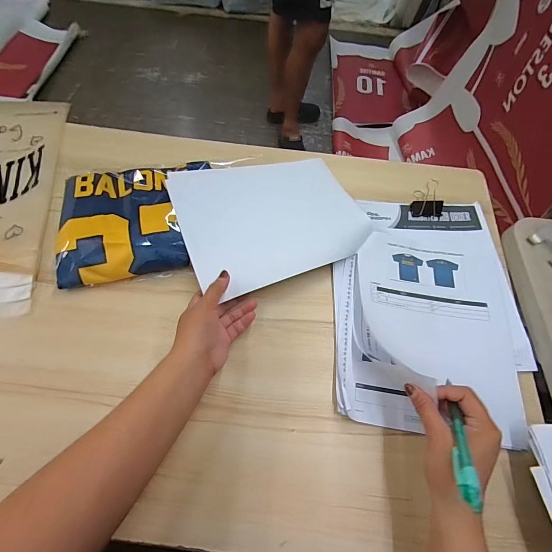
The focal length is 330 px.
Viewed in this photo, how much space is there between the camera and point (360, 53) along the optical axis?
216.7 cm

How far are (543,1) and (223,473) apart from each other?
1.578 m

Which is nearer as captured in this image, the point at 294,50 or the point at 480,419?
the point at 480,419

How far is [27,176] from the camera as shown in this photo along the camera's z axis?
21.58 inches

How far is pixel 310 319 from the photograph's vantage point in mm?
466

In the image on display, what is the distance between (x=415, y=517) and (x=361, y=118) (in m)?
1.940

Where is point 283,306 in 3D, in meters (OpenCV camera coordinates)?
(0.011, 0.044, 0.472)

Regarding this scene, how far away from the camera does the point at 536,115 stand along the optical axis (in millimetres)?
1058

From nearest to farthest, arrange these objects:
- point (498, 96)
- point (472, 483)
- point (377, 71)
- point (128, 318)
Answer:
1. point (472, 483)
2. point (128, 318)
3. point (498, 96)
4. point (377, 71)

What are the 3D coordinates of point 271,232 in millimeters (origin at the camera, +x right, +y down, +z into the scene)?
(-8, -69, 511)

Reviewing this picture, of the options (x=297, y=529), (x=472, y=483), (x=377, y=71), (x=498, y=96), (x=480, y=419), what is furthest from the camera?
(x=377, y=71)

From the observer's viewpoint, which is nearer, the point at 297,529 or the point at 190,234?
the point at 297,529

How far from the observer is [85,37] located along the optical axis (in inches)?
81.39

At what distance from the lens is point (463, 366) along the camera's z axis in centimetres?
43.8

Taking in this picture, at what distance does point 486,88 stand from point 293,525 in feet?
5.302

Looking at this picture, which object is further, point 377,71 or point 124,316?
point 377,71

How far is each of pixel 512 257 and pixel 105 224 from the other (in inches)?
24.25

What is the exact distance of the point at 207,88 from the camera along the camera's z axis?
185.8 cm

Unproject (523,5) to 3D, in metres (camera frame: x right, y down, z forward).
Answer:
(0.853, -0.933, 1.121)

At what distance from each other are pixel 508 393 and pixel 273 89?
1720mm

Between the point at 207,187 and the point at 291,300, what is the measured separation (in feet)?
0.735

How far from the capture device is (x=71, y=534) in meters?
0.244

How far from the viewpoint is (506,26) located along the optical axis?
1204 millimetres
